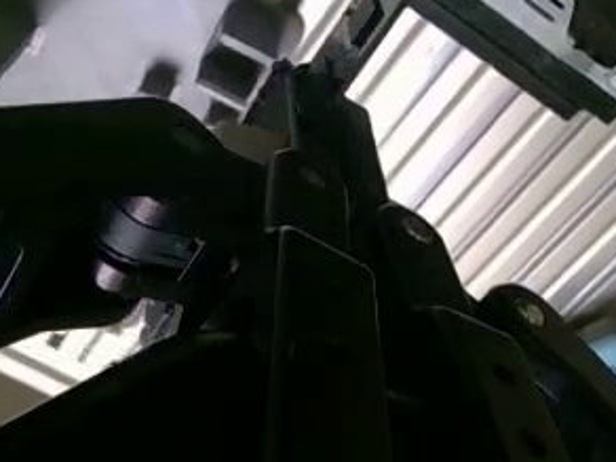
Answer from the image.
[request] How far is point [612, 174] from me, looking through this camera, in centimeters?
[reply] roughly 44.6 cm
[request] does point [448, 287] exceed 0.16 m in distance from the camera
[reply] no
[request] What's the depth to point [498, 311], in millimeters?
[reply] roughly 113 mm
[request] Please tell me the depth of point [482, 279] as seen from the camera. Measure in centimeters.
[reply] roughly 48.4 cm
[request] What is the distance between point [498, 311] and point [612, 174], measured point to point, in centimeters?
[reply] roughly 36.2 cm
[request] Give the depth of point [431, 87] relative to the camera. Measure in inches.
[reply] roughly 16.5 in
